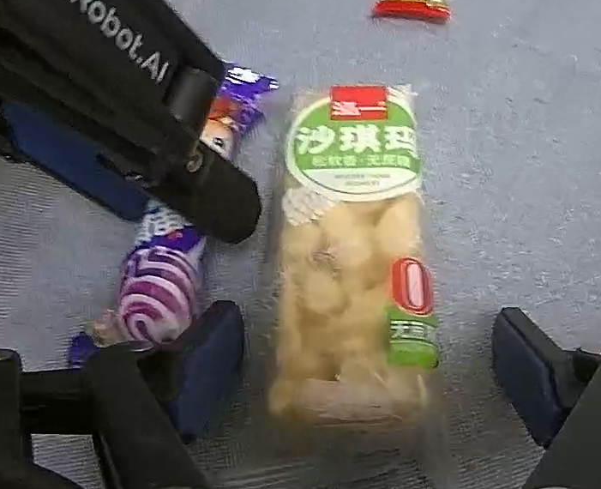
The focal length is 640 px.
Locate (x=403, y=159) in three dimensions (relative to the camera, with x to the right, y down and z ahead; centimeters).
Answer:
(2.6, -2.1, 15.8)

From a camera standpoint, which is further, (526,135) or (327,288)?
(526,135)

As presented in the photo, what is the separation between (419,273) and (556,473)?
8.0 cm

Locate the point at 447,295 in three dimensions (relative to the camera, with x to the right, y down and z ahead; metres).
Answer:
(0.042, 0.015, 0.182)

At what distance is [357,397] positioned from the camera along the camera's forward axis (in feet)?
0.415

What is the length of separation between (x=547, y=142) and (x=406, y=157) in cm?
7.6

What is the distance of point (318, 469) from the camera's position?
0.523 feet

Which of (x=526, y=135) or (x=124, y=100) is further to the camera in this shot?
(x=526, y=135)

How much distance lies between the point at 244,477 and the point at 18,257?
0.107m

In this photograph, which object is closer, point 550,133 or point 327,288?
point 327,288

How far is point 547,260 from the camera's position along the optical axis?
0.183 m

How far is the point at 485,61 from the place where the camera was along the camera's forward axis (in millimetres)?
230

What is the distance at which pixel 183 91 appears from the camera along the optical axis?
10.2 centimetres

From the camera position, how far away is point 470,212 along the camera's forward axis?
0.642ft

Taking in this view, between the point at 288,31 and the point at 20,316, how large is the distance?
0.510 ft

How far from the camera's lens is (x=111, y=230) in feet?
0.677

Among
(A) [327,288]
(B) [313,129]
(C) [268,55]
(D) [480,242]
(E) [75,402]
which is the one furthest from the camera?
(C) [268,55]

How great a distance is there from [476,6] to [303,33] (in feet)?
0.244

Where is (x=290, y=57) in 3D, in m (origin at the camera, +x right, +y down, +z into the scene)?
(-0.005, -0.074, 0.247)

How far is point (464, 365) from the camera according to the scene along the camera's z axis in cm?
16.9

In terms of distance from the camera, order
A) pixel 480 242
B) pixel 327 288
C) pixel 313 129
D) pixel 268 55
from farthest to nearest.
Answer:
pixel 268 55
pixel 480 242
pixel 313 129
pixel 327 288

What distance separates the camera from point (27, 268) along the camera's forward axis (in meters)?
0.202
